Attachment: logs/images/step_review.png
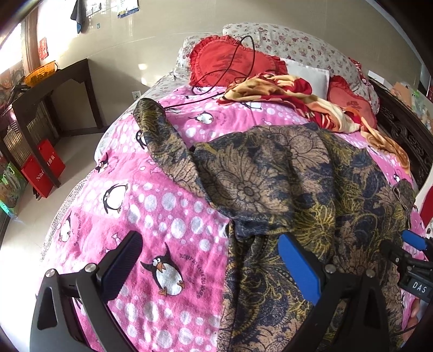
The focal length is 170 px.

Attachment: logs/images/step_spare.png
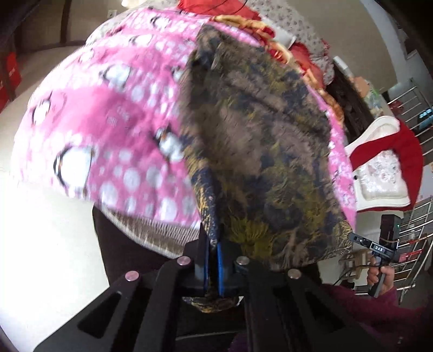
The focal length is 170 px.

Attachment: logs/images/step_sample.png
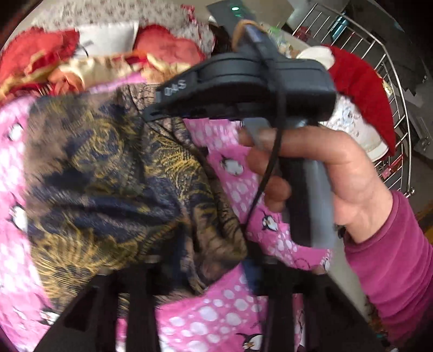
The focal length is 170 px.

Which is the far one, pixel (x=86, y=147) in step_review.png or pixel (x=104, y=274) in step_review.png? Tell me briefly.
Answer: That's pixel (x=86, y=147) in step_review.png.
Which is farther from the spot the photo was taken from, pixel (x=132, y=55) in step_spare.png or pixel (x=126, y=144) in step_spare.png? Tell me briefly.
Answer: Looks like pixel (x=132, y=55) in step_spare.png.
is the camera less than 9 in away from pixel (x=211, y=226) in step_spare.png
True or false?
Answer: True.
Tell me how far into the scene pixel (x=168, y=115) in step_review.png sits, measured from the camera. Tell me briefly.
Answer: Around 12.2 in.
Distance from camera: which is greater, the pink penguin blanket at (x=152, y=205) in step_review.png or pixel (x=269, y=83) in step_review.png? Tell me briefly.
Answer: Pixel (x=269, y=83) in step_review.png, by depth.
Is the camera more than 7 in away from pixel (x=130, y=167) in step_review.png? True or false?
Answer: True.
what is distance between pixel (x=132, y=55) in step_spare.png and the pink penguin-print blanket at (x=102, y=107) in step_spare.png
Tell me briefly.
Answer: That's roughly 5.1 in.
